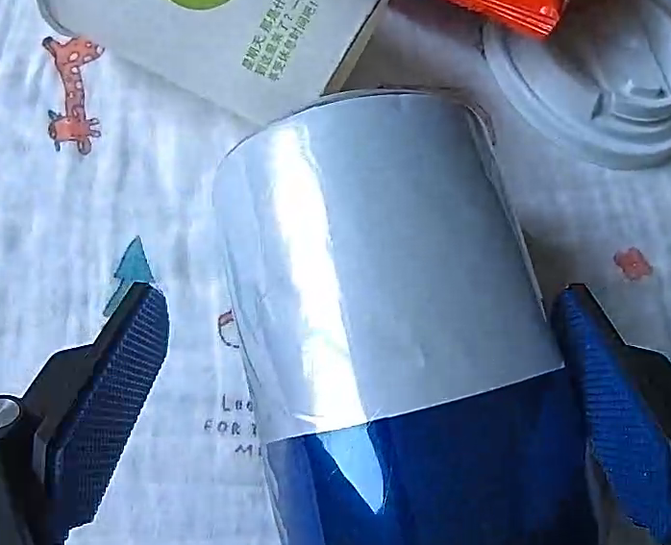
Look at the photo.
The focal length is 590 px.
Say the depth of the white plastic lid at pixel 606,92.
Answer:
around 177 millimetres
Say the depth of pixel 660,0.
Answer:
around 225 millimetres
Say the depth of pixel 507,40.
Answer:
around 188 millimetres
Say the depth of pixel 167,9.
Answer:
around 128 millimetres
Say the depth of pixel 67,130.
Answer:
around 166 millimetres
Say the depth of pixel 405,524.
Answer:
around 87 millimetres
